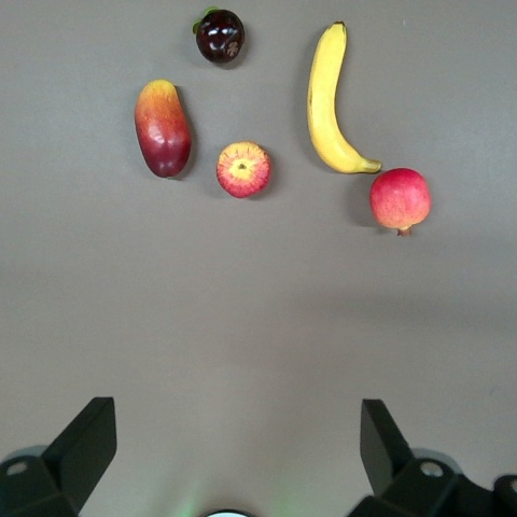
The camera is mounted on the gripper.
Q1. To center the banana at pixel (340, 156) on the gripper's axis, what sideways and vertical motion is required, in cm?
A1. right by 10.9 centimeters; up by 16.6 centimeters

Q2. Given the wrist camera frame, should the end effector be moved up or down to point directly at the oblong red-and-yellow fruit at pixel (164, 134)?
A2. up

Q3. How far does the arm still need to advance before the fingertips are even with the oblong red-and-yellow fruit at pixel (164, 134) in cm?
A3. 37.6 centimeters

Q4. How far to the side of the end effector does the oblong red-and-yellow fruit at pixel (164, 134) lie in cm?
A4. left by 11.5 centimeters

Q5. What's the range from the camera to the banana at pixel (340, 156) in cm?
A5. 54.0 centimeters

